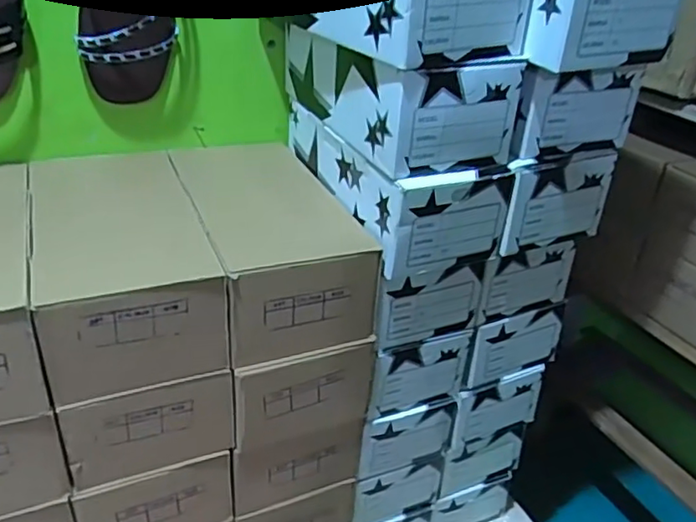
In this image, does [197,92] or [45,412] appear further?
[197,92]

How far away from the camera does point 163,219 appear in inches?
21.81

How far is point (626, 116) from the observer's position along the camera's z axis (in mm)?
586

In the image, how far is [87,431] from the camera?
498mm

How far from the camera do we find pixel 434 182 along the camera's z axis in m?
0.518

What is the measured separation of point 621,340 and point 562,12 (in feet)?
2.850

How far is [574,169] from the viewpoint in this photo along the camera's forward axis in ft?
1.922

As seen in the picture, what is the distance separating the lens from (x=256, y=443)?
23.02 inches

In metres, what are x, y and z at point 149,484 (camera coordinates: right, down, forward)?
(-0.181, 0.204, 0.559)

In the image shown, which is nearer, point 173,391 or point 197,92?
point 173,391

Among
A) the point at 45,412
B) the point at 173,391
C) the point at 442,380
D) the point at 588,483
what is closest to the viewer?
the point at 45,412

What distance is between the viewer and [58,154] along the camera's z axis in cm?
64.9

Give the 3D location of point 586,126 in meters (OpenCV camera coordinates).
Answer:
(0.225, -0.126, 0.575)

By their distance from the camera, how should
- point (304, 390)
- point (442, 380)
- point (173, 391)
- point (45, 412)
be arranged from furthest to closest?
point (442, 380)
point (304, 390)
point (173, 391)
point (45, 412)

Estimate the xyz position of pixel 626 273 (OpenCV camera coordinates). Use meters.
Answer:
(0.375, 0.017, 0.823)

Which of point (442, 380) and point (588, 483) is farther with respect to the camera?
point (588, 483)

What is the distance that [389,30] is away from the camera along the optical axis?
0.459 m

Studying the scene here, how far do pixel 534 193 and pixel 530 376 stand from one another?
264 mm

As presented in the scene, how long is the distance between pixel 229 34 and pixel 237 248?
0.281m

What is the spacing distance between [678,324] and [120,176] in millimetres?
686

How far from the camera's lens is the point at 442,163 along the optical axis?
526 millimetres

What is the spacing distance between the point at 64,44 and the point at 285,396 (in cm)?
40.5

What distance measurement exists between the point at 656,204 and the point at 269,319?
531 mm
